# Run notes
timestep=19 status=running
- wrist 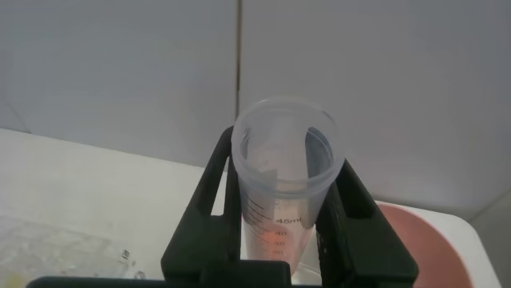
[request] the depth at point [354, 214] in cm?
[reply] 8.4
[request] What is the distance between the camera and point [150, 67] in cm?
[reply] 32.5
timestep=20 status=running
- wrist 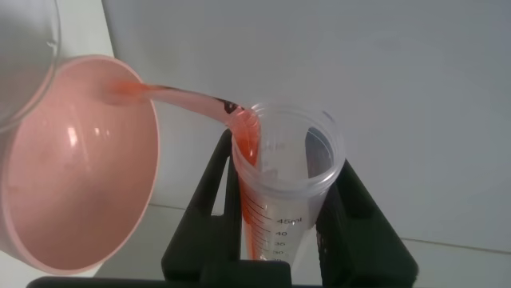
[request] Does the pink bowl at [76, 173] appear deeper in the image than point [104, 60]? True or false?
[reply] True
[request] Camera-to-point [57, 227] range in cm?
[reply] 19.8
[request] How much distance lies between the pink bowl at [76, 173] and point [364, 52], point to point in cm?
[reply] 28.1
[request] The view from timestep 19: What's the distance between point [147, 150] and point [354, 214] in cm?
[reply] 41.7
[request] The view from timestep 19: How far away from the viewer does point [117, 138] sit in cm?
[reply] 43.4
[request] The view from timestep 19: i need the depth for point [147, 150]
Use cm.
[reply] 44.2
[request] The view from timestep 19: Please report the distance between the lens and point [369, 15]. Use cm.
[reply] 23.9
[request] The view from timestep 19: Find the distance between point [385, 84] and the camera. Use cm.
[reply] 28.4
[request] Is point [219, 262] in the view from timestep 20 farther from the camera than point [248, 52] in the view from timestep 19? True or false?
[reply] False
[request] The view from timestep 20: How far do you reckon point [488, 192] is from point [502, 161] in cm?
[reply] 4.3
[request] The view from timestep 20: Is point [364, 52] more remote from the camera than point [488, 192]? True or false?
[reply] False
